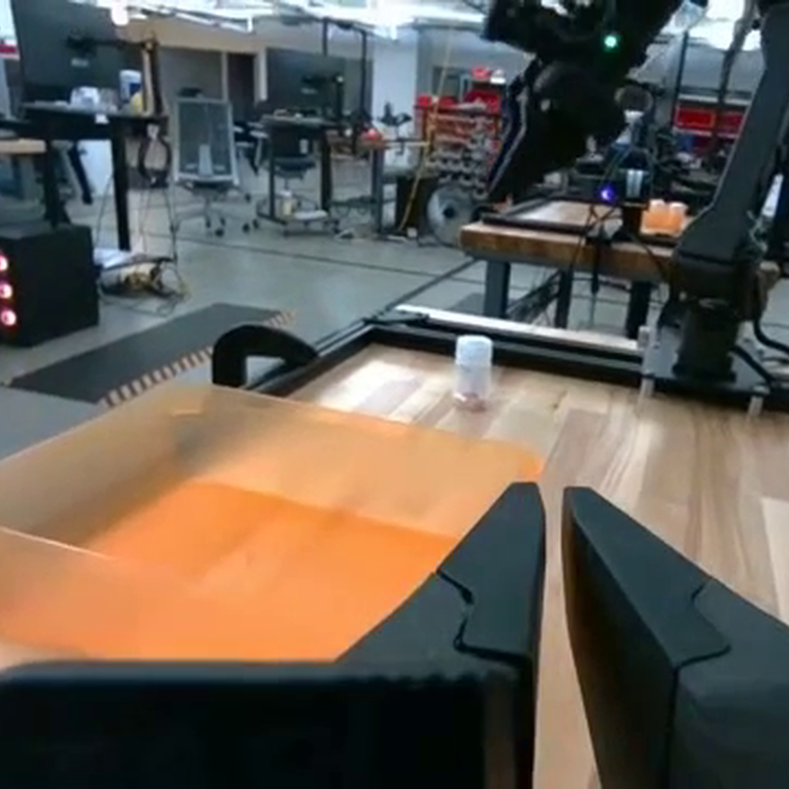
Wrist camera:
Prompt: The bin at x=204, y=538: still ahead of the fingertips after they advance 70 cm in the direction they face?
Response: no

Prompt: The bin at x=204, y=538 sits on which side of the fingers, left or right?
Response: left

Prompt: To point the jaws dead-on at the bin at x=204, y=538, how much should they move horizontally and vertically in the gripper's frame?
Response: left by 18.5 cm, down by 16.8 cm

